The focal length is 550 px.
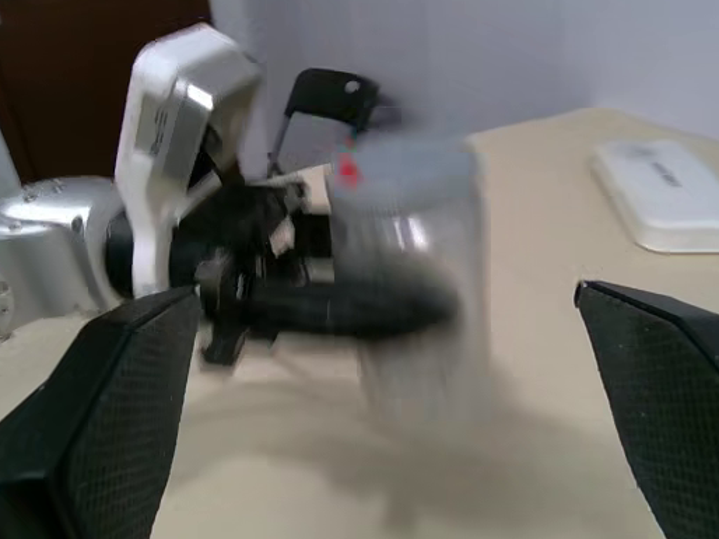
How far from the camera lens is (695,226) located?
0.450 m

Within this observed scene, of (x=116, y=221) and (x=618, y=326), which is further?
(x=116, y=221)

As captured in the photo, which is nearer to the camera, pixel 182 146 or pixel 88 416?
pixel 88 416

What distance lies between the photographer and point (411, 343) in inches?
6.81

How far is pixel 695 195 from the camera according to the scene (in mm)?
479

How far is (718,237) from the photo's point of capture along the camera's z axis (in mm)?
452

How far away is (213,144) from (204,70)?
0.028m

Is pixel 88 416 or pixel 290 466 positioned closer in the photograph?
pixel 88 416

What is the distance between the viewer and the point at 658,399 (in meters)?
0.078

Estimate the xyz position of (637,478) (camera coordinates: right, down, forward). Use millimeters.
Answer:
(42, 32, 84)

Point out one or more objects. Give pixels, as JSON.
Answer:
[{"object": "jar", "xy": [434, 230]}]

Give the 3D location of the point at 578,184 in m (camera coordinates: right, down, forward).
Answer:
(0.232, -0.091, 0.587)

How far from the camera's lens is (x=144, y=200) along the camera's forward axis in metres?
0.189

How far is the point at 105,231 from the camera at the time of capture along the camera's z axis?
0.766 feet

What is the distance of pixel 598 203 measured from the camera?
544 mm

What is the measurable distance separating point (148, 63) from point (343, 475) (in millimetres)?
215

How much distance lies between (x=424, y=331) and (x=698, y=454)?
102 millimetres
